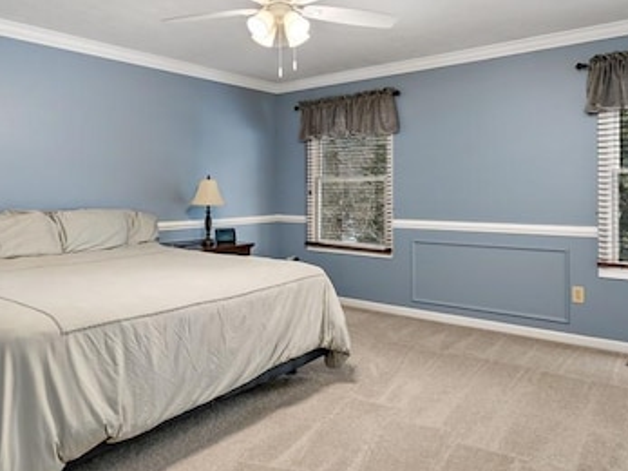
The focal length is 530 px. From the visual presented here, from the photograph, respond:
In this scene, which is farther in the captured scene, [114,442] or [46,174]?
[46,174]

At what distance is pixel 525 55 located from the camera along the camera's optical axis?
13.3ft

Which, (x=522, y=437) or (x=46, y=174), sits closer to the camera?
(x=522, y=437)

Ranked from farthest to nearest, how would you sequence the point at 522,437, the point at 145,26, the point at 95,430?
the point at 145,26 → the point at 522,437 → the point at 95,430

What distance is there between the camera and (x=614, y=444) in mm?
2525

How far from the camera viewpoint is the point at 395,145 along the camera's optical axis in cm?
485

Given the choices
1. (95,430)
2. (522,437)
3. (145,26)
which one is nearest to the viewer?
(95,430)

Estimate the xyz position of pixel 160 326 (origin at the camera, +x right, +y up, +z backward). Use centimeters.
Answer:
(-67, -39, -230)

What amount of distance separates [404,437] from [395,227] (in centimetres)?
257

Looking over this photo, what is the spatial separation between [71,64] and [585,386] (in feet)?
13.7

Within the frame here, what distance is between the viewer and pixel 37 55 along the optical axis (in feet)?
12.3

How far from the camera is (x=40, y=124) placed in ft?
12.5

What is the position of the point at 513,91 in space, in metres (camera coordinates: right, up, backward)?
(1.57, 1.14, -4.15)

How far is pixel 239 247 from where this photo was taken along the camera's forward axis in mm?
4770

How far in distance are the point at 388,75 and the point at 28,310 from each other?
12.3ft

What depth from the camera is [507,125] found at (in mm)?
4199

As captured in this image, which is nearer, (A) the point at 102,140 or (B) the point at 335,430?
(B) the point at 335,430

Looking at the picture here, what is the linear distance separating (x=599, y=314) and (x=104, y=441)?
343cm

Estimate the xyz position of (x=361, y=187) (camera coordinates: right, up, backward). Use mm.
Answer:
(459, 483, -5214)

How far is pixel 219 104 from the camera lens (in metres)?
5.13

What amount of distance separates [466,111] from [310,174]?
69.7 inches

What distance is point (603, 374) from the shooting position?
3419 mm

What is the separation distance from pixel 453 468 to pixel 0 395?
1786mm
